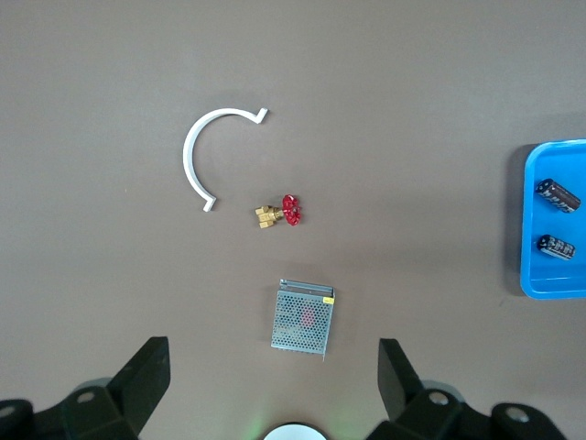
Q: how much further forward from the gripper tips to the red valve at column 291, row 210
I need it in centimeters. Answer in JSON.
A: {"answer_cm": 42.1}
